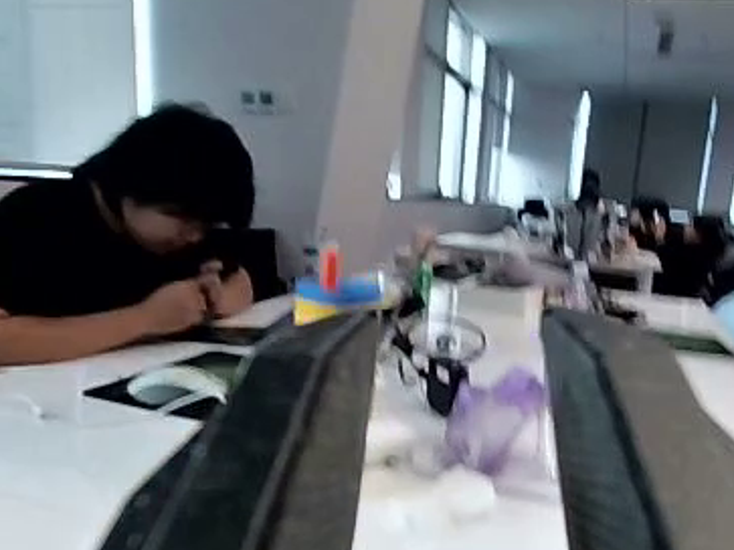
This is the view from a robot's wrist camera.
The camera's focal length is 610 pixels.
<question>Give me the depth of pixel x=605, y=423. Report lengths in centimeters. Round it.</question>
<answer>6 cm.</answer>
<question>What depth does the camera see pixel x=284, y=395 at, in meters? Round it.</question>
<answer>0.07 m.</answer>
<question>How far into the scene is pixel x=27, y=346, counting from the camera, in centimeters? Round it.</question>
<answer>95 cm.</answer>
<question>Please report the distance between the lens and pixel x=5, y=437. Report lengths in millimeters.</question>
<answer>704 mm.</answer>
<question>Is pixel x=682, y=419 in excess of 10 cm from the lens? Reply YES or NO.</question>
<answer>NO.</answer>
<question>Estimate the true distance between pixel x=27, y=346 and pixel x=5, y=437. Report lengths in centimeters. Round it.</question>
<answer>28 cm.</answer>
